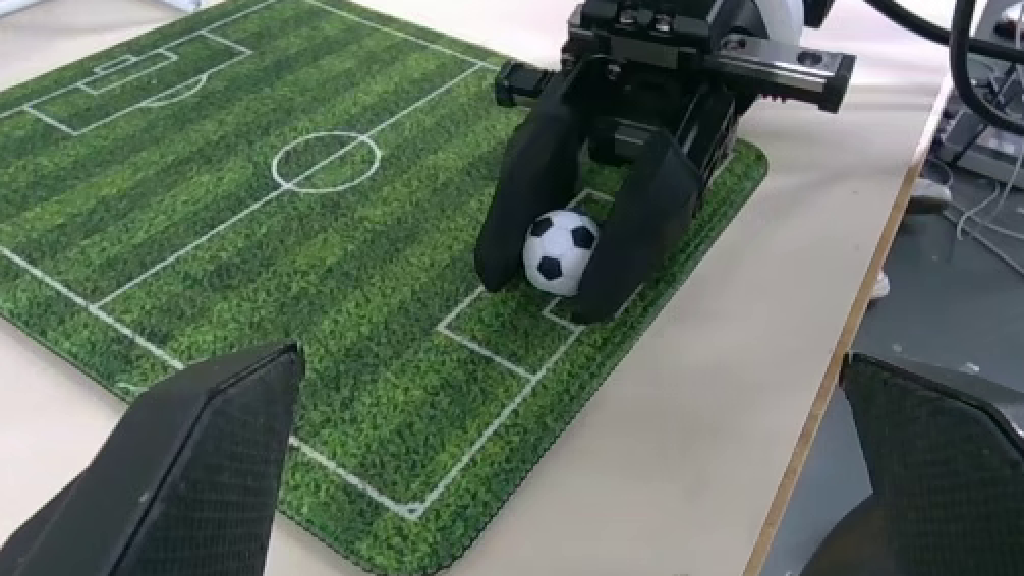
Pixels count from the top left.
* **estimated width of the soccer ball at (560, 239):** 0.6in
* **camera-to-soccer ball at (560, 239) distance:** 8.0in
